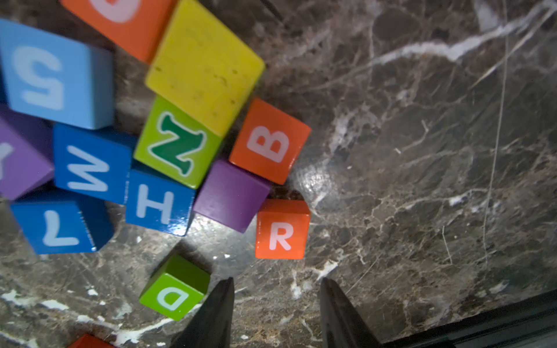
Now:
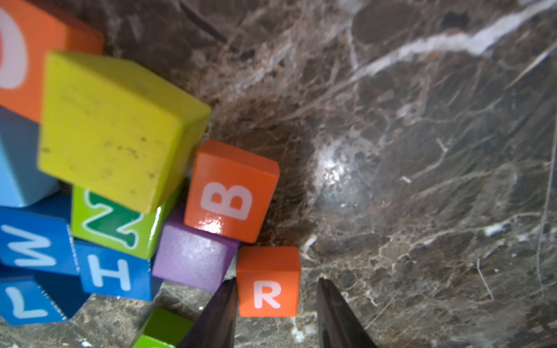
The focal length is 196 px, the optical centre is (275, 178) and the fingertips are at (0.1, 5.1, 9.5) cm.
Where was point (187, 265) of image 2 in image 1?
[225, 201]
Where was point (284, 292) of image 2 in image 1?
[295, 234]
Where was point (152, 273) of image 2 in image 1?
[193, 207]
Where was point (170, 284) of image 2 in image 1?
[194, 229]
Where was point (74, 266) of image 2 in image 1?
[123, 194]
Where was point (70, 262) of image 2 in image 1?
[120, 191]
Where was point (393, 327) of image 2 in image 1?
[375, 287]
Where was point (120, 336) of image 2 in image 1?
[130, 284]
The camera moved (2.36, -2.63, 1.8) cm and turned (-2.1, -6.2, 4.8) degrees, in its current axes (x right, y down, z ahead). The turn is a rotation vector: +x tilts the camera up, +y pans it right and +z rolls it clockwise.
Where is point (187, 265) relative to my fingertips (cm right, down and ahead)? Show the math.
Match in image 1: (225, 201)
Lens distortion: small
Corrected for the turn = (225, 201) rotated by (2.1, 6.2, -4.8) degrees = (249, 196)
Parallax in y = 196 - 265 = -69 px
Pixels from centre = 196 - 178 = 18 px
Depth = (focal length * move down - pixels from centre * move ahead) / parallax = (196 * (-2.63) - 18 * 1.8) / (-69) = (-515.48 - 32.4) / (-69) = -547.88 / (-69) = 7.9 cm
Right of the camera ≈ -3.6 cm
Down from the camera ≈ 3.3 cm
From the fingertips = (right, down, depth) - fingertips = (-3.6, 3.3, 7.9) - (0.1, 5.1, 9.5) = (-3.7, -1.8, -1.6) cm
Would the fingertips close on that exact spot? no
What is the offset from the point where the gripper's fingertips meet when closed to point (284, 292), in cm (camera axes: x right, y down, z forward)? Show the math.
Match in image 1: (295, 234)
Lens distortion: small
Corrected for the turn = (295, 234) rotated by (2.1, 6.2, -4.8) degrees = (321, 224)
Parallax in y = 224 - 292 = -68 px
Pixels from centre = 224 - 178 = 46 px
Depth = (focal length * move down - pixels from centre * move ahead) / parallax = (196 * (-2.63) - 46 * 1.8) / (-68) = (-515.48 - 82.8) / (-68) = -598.28 / (-68) = 8.8 cm
Right of the camera ≈ 0.4 cm
Down from the camera ≈ 4.8 cm
From the fingertips = (right, down, depth) - fingertips = (0.4, 4.8, 8.8) - (0.1, 5.1, 9.5) = (0.3, -0.3, -0.7) cm
Would the fingertips close on that exact spot? yes
